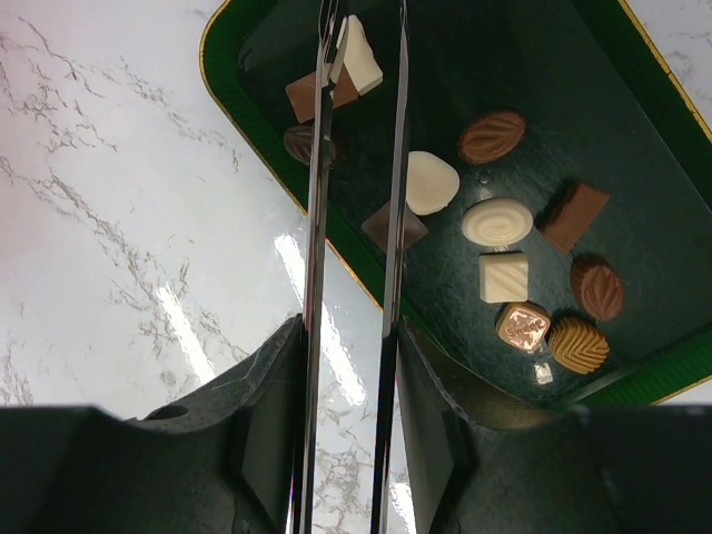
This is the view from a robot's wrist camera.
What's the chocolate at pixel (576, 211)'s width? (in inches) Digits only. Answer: 0.7
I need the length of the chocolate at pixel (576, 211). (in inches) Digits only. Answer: 1.3
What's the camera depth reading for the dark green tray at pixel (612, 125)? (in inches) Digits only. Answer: 8.9
